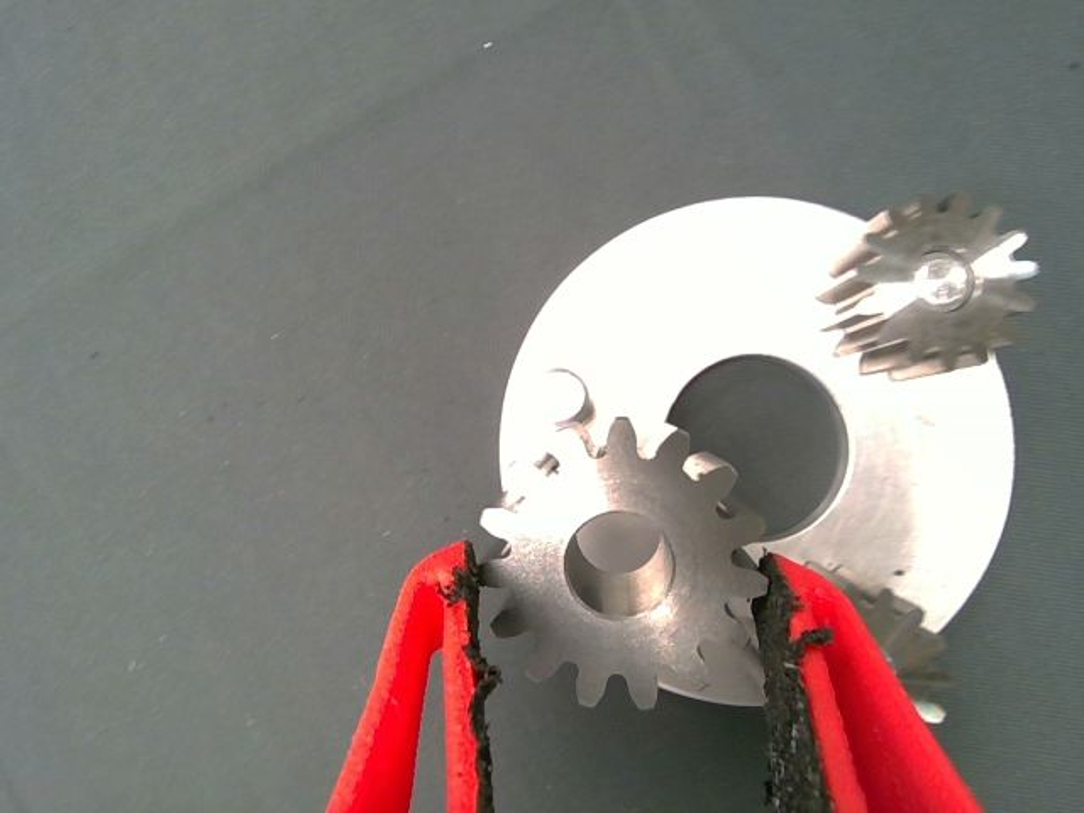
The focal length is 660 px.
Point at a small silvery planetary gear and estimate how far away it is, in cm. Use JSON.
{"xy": [923, 295], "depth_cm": 14.7}
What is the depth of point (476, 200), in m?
0.184
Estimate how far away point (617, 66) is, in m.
0.185
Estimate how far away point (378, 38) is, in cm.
18.7
